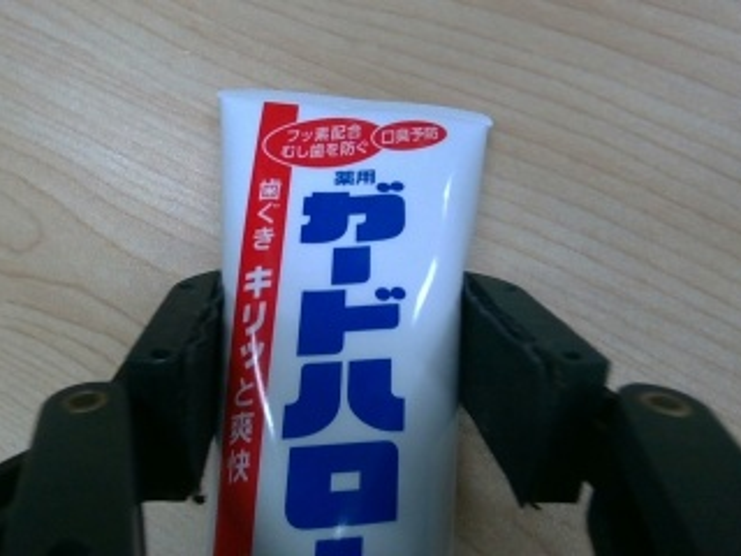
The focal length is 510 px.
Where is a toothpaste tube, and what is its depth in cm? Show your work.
Location: (353, 172)
Edge pixels: (225, 322), (457, 327)
Apparent size = √((457 - 225)² + (327 - 322)²) = 232 px
Physical size ≈ 3.9 cm
Distance = focal length · physical size / apparent size = 510 · 3.9 / 232 = 8.6 cm
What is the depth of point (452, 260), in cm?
8.7
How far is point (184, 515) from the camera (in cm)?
9.5
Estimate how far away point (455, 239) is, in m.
0.087
